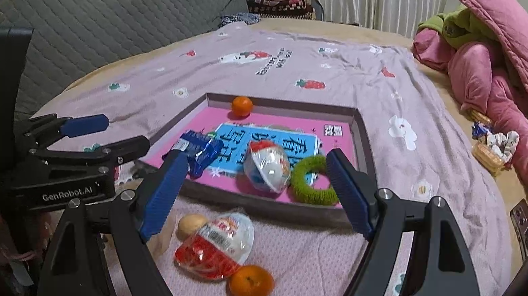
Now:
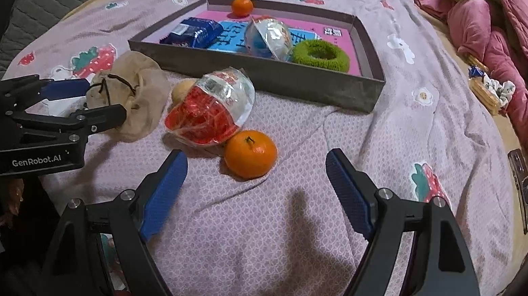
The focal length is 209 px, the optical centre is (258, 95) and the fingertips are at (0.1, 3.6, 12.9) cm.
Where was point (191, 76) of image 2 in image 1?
[195, 200]
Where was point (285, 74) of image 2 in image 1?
[283, 208]
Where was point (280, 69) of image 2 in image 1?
[278, 205]
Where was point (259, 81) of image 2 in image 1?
[259, 212]
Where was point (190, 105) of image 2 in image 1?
[197, 252]
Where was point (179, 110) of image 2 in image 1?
[188, 251]
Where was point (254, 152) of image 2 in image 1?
[254, 288]
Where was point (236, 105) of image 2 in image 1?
[237, 251]
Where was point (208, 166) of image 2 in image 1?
[215, 290]
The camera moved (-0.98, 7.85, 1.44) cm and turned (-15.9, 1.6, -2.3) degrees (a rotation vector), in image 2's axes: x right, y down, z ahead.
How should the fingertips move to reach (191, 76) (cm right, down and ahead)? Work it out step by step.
Match in image 1: (195, 200)
Lens distortion: too large to triangulate
Depth by eye ≈ 22.6 cm
Right of the camera ≈ -7.5 cm
Down from the camera ≈ -2.2 cm
Offset = (right, down, depth) - fingertips = (-7.5, -2.2, 22.6) - (0.1, 3.6, 12.9) = (-7.6, -5.8, 9.7) cm
Between the fingers? no
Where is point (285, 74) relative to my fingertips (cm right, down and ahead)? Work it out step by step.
Match in image 1: (283, 208)
Lens distortion: too large to triangulate
Depth by eye ≈ 19.2 cm
Right of the camera = (x - centre x) · depth / focal length = (285 - 258) · 19.2 / 209 = 2.5 cm
Down from the camera = (y - centre y) · depth / focal length = (74 - 95) · 19.2 / 209 = -1.9 cm
Offset = (right, down, depth) - fingertips = (2.5, -1.9, 19.2) - (0.1, 3.6, 12.9) = (2.4, -5.5, 6.3) cm
Between the fingers? no
